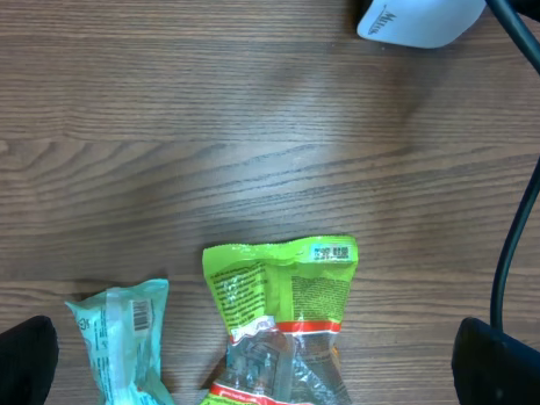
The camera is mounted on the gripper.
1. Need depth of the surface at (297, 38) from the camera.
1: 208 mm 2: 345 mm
2
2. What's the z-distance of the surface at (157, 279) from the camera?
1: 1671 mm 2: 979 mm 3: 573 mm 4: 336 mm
4
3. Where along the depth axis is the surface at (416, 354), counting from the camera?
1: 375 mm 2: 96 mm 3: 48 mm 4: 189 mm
1
